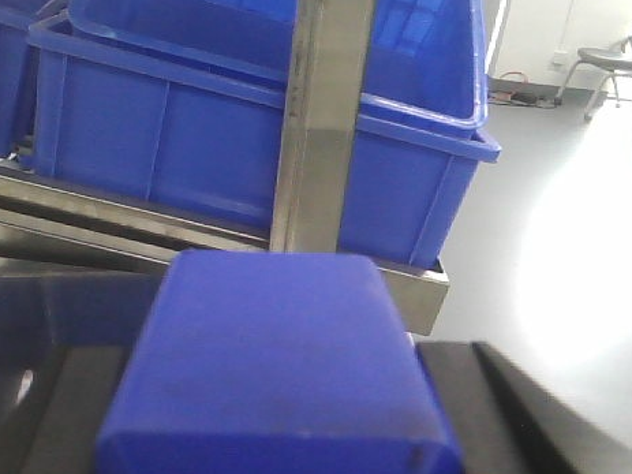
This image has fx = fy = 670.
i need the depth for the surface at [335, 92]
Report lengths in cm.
54.8cm
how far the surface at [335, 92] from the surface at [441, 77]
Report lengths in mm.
297mm
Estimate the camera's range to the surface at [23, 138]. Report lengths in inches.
28.3in
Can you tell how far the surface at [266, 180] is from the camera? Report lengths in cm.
66.4cm
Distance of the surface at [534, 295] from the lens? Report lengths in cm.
230.2cm
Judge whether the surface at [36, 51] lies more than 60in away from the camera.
Nope
